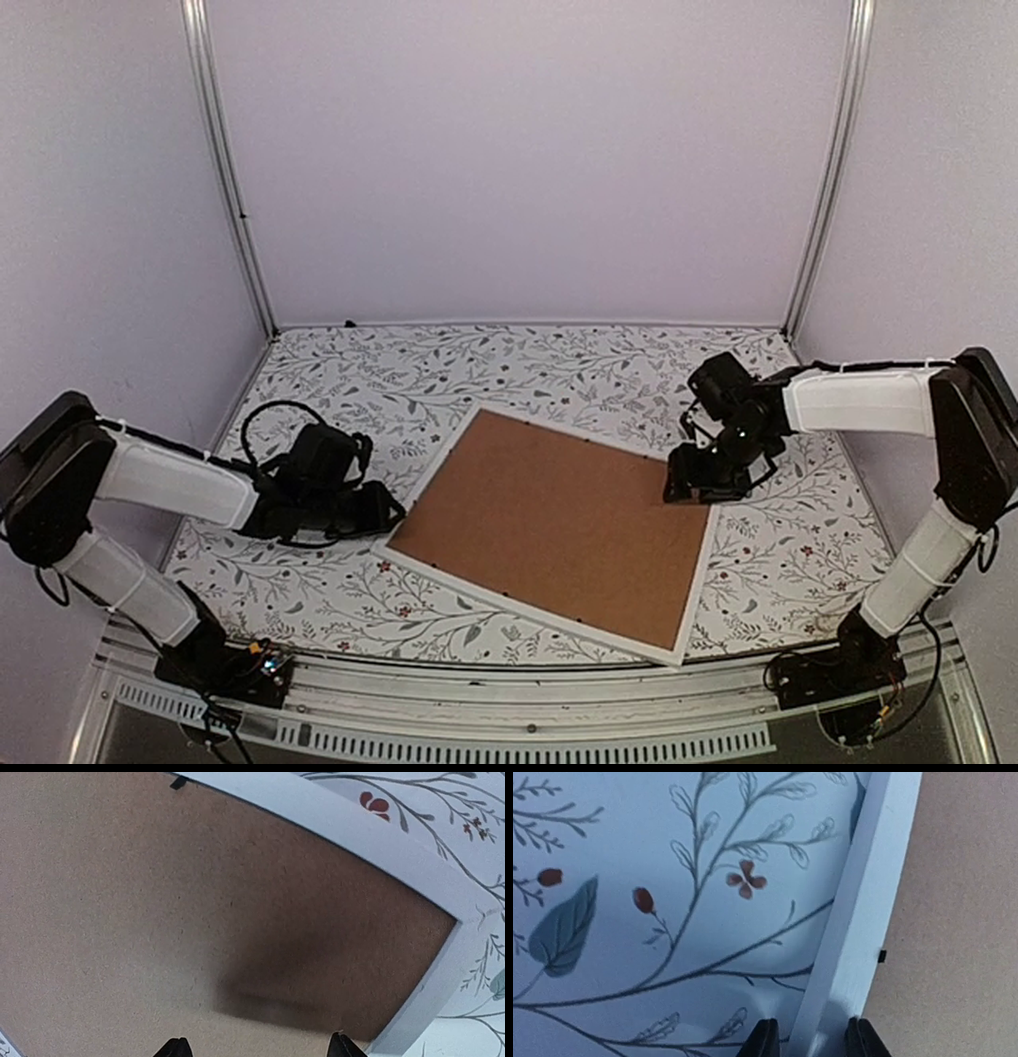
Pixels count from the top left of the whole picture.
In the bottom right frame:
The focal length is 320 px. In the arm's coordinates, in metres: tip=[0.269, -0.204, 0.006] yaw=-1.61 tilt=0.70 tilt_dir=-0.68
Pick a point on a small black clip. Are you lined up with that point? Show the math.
Small black clip: at (880, 954)
Going straight down, the gripper lands at: (812, 1032)
Gap right in the image ≈ 0.032 m
Gap up in the image ≈ 0.022 m
Image right, in the arm's axes = (cos(yaw), sin(yaw)) = (cos(-1.61), sin(-1.61)) = (-0.039, -0.999)
Image up, in the arm's axes = (-sin(yaw), cos(yaw)) = (0.999, -0.039)
Move = gap right × image right + gap up × image up = 0.032 × (-0.039, -0.999) + 0.022 × (0.999, -0.039) = (0.021, -0.033) m
Target = tip + move = (0.269, -0.204) + (0.021, -0.033) = (0.290, -0.237) m
Length of the move = √(0.021² + (-0.033)²) = 0.039 m
Lined up (within 0.02 m)? 0.039 ≥ 0.02, so no
